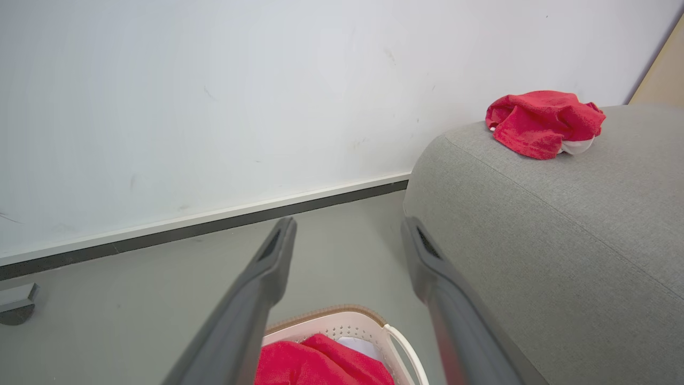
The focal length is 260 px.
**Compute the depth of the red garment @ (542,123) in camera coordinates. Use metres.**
about 0.429 m

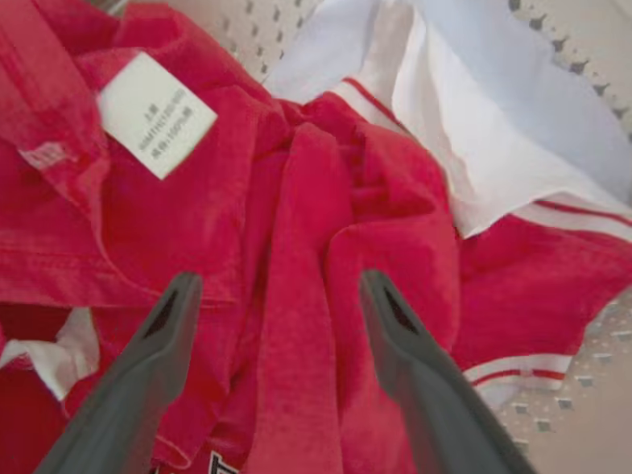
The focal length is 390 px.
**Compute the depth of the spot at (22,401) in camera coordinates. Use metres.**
about 0.126 m

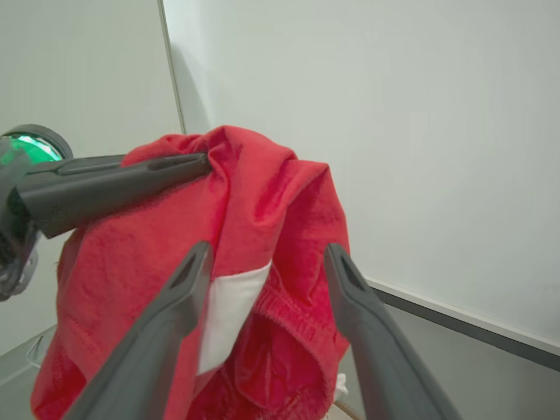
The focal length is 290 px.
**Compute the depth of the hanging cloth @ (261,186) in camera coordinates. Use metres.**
about 0.113 m

